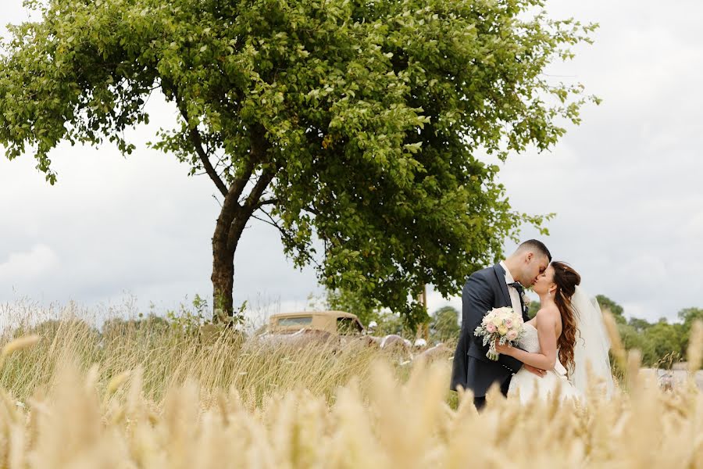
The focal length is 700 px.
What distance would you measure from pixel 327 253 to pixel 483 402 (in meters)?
7.52

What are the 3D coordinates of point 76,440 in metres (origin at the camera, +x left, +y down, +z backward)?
(0.21, 0.16, -0.54)

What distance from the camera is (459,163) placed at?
15438 mm

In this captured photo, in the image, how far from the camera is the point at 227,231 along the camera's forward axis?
16.1 meters

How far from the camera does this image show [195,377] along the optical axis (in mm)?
8867

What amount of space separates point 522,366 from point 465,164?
9.70 metres

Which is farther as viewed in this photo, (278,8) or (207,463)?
(278,8)

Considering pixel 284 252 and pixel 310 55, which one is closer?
pixel 310 55

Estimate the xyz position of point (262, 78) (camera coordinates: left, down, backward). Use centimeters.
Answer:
(172, -303, -1354)

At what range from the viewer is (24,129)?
13.2m

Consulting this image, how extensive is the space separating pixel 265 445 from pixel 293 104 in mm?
12324

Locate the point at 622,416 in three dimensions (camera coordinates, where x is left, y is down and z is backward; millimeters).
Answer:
(-479, 320, -1229)

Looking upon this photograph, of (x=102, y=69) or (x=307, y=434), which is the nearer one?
(x=307, y=434)

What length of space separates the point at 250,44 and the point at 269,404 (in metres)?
11.8

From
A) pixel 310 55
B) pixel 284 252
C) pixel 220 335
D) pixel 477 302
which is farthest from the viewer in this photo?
pixel 284 252

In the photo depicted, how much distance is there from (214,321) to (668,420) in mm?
12597

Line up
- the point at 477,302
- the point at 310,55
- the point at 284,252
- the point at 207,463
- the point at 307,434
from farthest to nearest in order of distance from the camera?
the point at 284,252, the point at 310,55, the point at 477,302, the point at 307,434, the point at 207,463

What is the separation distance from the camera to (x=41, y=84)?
13312mm

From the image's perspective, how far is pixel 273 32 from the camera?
41.7ft

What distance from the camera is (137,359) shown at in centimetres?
981

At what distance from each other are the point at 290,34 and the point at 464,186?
15.8ft

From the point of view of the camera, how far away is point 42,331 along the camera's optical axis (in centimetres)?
1057

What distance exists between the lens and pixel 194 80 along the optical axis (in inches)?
503
